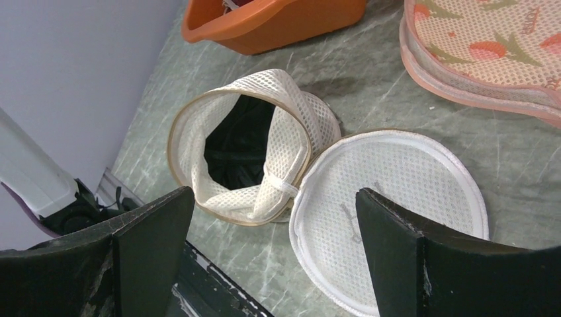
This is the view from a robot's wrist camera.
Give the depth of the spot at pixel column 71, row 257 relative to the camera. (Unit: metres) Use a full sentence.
The spot at pixel column 71, row 257 sits 0.065m from the camera.
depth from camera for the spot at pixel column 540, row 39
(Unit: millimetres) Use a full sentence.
The spot at pixel column 540, row 39 sits 204mm from the camera.
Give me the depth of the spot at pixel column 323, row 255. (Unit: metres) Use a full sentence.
The range from the camera to the spot at pixel column 323, row 255 is 0.265m.
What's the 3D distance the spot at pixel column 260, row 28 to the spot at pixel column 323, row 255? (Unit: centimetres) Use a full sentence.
The real-world distance between the spot at pixel column 260, row 28 and the spot at pixel column 323, row 255 is approximately 28.2cm.
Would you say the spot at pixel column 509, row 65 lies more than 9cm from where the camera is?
yes
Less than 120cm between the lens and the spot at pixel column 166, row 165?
yes
